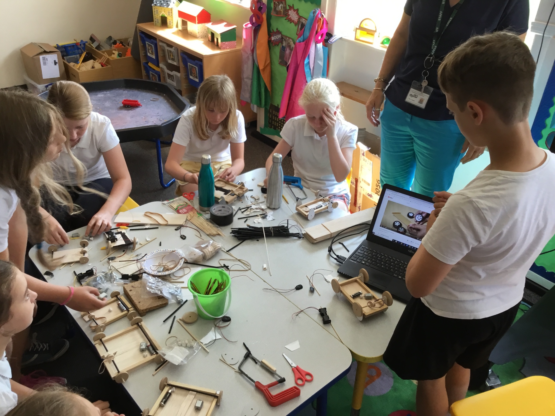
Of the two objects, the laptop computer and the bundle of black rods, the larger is the laptop computer.
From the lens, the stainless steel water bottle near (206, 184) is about 2.3 metres away.
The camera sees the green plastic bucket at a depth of 1.8 metres.
